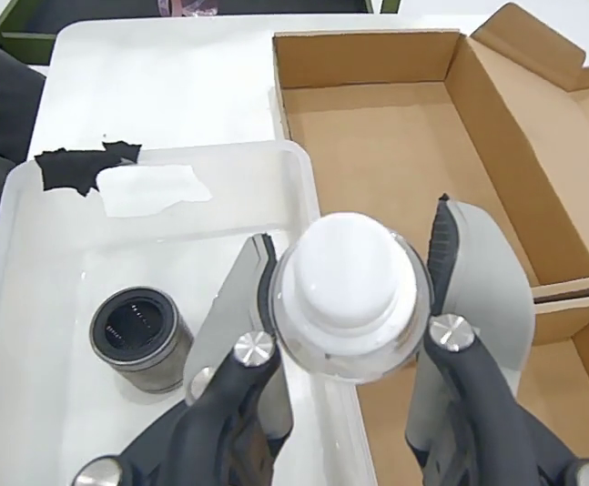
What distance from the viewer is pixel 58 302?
0.367m

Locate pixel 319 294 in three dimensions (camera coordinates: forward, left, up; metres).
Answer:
(0.092, -0.005, -0.011)

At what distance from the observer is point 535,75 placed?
0.496 meters

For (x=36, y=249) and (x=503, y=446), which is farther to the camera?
(x=36, y=249)

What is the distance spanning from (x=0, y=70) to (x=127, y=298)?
0.536 metres

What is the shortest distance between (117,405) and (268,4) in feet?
2.827

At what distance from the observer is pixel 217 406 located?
81 millimetres

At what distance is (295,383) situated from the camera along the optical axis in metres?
0.332

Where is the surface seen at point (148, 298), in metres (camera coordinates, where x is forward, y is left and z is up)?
(0.295, 0.092, -0.035)

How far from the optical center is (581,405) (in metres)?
0.307

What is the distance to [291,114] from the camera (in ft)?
1.564

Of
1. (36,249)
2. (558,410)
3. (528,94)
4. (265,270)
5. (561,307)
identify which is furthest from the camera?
(528,94)

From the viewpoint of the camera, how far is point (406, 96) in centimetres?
49.3

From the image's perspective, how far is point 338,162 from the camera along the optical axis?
1.447 feet

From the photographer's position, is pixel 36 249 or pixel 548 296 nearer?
pixel 548 296

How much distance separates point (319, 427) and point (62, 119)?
1.301 feet

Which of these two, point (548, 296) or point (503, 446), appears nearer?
point (503, 446)

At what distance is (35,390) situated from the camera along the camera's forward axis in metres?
0.330

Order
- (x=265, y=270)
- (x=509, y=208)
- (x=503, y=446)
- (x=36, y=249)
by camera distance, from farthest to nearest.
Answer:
(x=509, y=208) → (x=36, y=249) → (x=265, y=270) → (x=503, y=446)

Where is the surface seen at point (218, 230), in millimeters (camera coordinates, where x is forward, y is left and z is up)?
(397, 67, 11)

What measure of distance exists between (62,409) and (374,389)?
218 mm

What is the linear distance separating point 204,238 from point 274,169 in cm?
9.9

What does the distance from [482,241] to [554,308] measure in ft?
0.754
